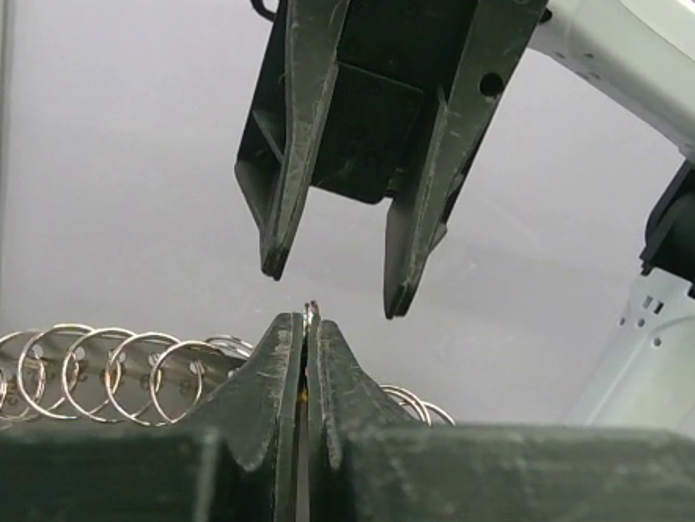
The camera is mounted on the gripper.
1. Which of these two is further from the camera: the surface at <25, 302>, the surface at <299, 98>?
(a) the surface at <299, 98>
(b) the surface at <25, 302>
(b) the surface at <25, 302>
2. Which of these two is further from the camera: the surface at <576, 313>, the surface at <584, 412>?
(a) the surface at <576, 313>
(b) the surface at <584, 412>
(a) the surface at <576, 313>
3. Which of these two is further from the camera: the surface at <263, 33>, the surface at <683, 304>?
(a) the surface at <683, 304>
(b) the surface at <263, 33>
(b) the surface at <263, 33>
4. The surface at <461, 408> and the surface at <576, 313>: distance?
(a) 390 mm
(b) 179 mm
(b) 179 mm
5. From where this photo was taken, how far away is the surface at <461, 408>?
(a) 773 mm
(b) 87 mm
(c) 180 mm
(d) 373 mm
(a) 773 mm
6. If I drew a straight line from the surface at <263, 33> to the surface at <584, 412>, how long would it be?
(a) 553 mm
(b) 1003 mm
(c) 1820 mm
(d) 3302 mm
(a) 553 mm
